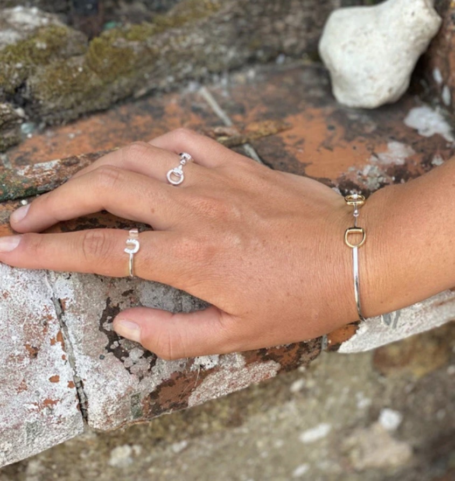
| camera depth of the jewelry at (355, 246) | 37 cm |
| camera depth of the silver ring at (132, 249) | 35 cm |
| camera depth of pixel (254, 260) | 36 cm |
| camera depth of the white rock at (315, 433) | 53 cm |
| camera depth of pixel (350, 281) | 37 cm |
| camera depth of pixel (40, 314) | 36 cm |
